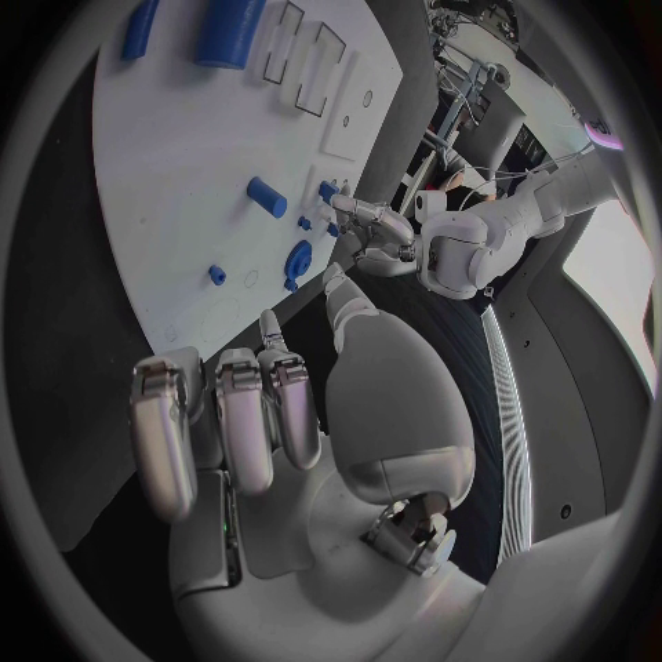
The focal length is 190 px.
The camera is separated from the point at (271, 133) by 126mm.
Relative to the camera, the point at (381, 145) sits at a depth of 310mm.
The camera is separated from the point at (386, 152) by 350mm.
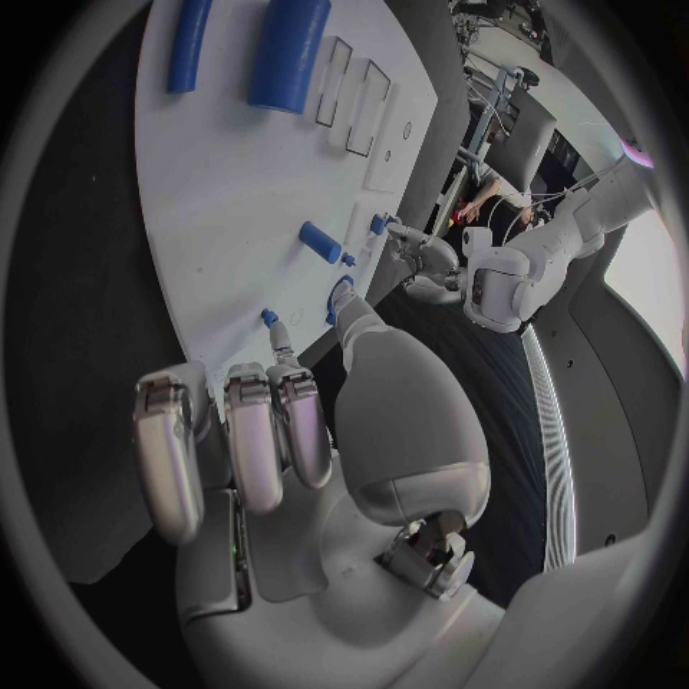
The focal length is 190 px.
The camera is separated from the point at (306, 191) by 145mm.
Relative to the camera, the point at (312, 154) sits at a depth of 129mm.
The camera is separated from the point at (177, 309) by 97mm.
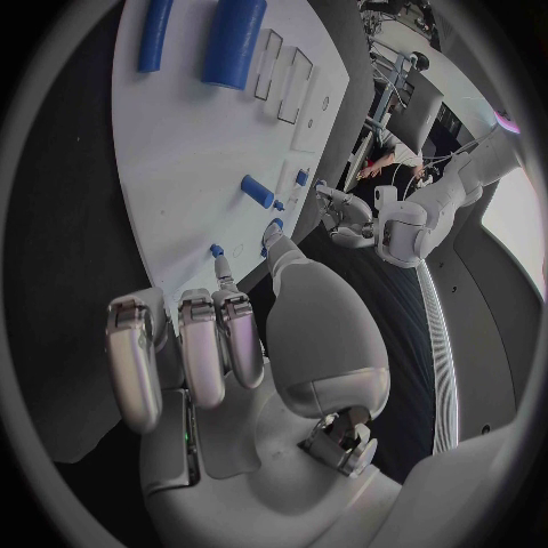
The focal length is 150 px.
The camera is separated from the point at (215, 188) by 136mm.
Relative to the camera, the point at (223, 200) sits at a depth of 153mm.
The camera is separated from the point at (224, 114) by 103mm.
